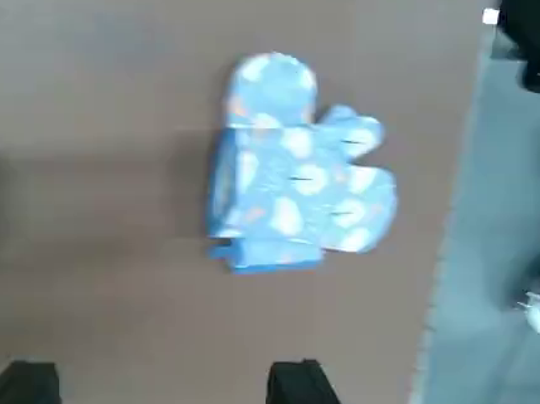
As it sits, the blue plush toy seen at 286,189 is 0.047m tall.
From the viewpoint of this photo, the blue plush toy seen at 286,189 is 0.565m away.
